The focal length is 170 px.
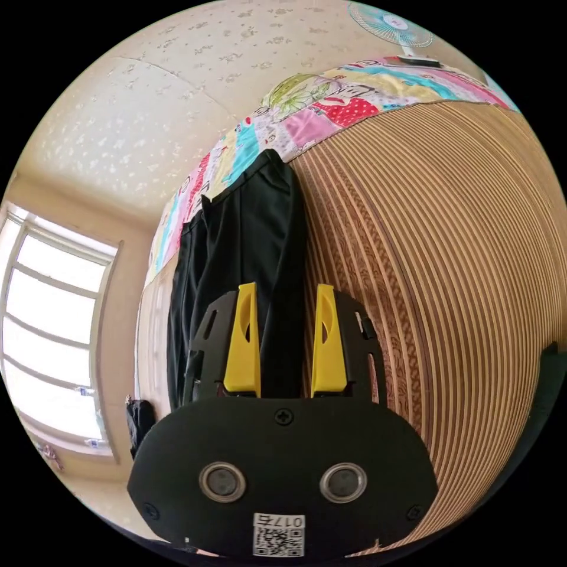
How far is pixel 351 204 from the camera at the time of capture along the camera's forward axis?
0.182 m

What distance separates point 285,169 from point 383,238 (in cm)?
23.1

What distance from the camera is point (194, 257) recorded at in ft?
1.123

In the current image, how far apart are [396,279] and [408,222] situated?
0.064 meters

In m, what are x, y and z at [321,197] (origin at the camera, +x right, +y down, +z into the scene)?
(0.053, -0.131, 0.213)

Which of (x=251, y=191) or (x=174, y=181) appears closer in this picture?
(x=251, y=191)

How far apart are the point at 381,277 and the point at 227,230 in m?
0.270

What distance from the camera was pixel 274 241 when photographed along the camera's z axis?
229 mm

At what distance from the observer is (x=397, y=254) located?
14.0 centimetres

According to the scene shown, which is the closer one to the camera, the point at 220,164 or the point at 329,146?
the point at 329,146

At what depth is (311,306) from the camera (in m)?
0.186

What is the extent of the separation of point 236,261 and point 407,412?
29.3 cm

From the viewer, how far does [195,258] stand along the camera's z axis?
34.2 cm

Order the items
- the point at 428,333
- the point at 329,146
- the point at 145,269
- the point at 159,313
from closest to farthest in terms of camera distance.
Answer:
1. the point at 428,333
2. the point at 329,146
3. the point at 159,313
4. the point at 145,269

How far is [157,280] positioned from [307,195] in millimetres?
770

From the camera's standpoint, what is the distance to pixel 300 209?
0.221 metres

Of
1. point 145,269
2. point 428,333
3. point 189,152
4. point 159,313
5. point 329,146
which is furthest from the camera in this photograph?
point 145,269

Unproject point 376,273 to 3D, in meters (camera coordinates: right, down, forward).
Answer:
(0.092, -0.015, 0.149)

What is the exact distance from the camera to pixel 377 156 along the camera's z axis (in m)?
0.169

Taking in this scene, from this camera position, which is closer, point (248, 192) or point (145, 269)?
point (248, 192)

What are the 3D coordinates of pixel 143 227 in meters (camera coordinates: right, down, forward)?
(-1.351, -0.593, 1.194)

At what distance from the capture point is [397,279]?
13.5cm

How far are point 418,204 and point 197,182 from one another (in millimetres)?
955
